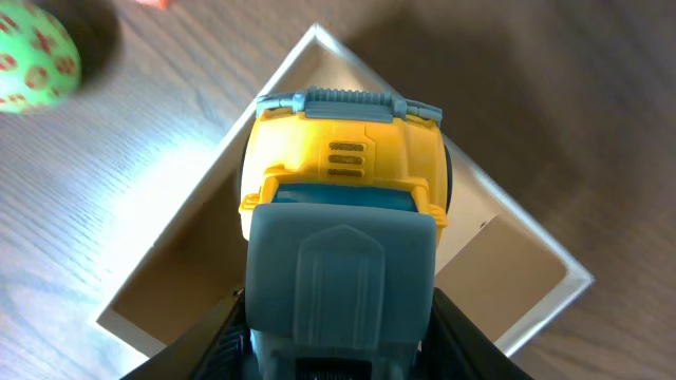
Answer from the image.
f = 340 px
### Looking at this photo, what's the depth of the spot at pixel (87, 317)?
The camera is 0.291 m from the spot at pixel (87, 317).

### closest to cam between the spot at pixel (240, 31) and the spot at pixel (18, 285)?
The spot at pixel (240, 31) is closest.

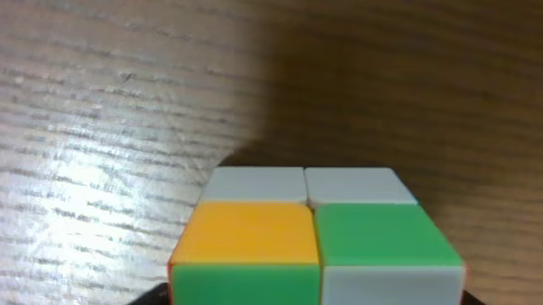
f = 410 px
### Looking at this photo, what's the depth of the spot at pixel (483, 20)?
The camera is 0.101 m from the spot at pixel (483, 20).

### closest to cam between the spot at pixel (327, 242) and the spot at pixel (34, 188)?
The spot at pixel (327, 242) is closest.

